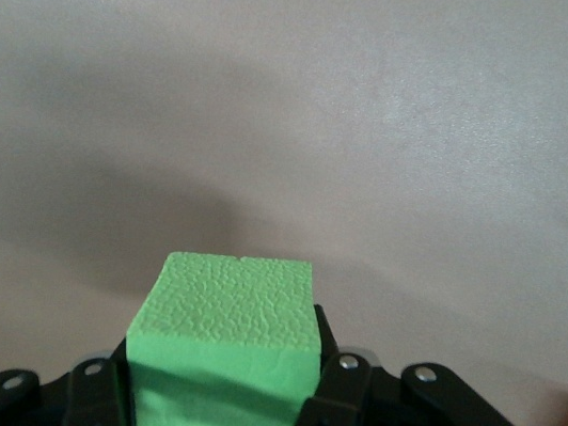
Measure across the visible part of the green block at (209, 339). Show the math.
Real size ≈ 5.7 cm
Edges: (127, 339), (319, 339)
Size in the image = 319 − 127 = 192 px
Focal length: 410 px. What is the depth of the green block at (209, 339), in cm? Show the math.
Distance = focal length × real size ÷ size in the image = 410 × 5.7 ÷ 192 = 12.2 cm
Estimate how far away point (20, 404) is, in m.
0.100
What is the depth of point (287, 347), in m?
0.120
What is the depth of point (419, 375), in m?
0.106
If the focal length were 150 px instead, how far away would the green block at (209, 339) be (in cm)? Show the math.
Distance = focal length × real size ÷ size in the image = 150 × 5.7 ÷ 192 = 4.5 cm
